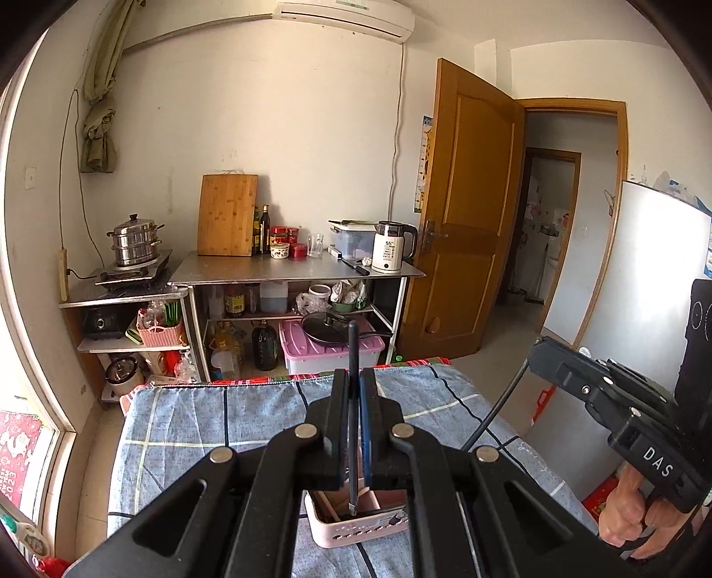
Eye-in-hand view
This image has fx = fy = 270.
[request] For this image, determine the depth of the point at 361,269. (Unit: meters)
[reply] 1.279 m or so.
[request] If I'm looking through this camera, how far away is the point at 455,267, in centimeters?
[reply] Estimated at 156.5 cm.
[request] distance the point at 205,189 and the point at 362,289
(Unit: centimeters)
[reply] I get 106.4 cm.
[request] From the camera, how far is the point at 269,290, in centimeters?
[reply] The camera is 143.7 cm from the point at 269,290.
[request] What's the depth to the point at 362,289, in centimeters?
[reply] Somewhere near 162.4 cm.
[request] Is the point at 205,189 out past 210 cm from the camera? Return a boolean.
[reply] false
